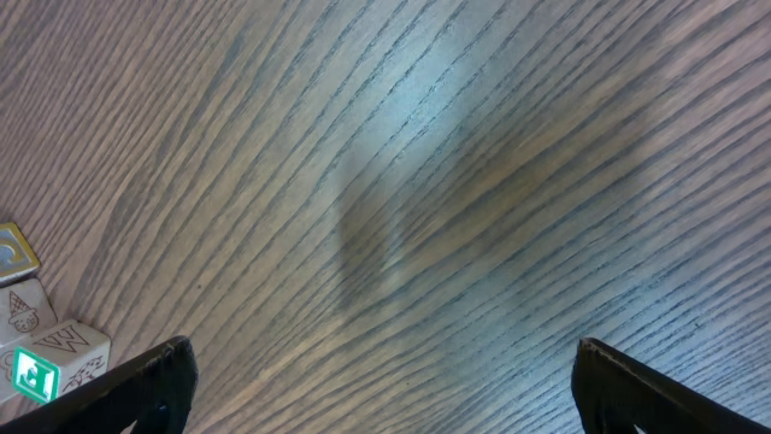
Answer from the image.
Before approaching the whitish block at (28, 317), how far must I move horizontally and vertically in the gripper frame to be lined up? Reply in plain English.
Aligning the claw with the whitish block at (28, 317) in the tool frame takes 0.208m left and 0.077m down.
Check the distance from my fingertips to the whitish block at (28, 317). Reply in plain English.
Distance from the claw tips to the whitish block at (28, 317) is estimated at 0.247m.
